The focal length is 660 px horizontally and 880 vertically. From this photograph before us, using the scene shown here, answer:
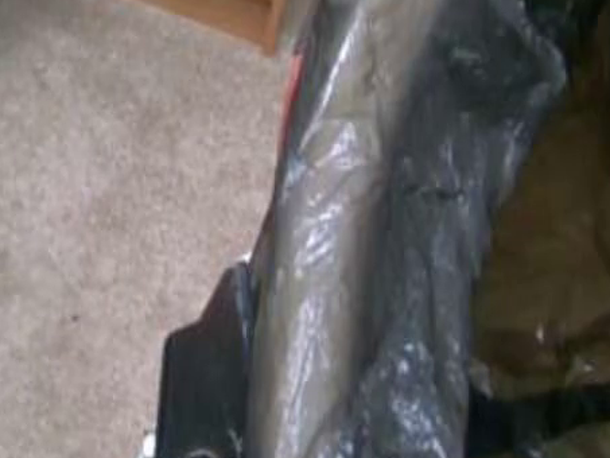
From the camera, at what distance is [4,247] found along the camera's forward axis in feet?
1.79

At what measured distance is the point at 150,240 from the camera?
602 mm

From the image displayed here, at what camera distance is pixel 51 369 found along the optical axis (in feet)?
1.63

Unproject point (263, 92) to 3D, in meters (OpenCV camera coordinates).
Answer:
(-0.052, -0.120, 0.794)

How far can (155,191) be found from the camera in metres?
0.64

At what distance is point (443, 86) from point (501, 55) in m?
0.01

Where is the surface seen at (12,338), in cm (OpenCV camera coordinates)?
(-23.3, 6.5, 50.0)

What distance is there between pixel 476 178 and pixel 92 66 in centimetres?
67.0

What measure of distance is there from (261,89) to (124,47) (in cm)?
16.7

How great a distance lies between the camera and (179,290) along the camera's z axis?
579 millimetres

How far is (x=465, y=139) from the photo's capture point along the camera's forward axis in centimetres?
13.9

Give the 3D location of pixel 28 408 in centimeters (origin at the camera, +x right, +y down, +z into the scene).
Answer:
(-20.8, 10.1, 47.1)

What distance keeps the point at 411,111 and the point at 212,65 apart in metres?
0.70

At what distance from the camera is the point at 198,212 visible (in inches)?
25.26

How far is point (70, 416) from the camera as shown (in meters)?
0.48

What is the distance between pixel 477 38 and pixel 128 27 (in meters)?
0.73

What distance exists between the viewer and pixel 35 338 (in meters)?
0.51

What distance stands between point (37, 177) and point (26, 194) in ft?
0.07
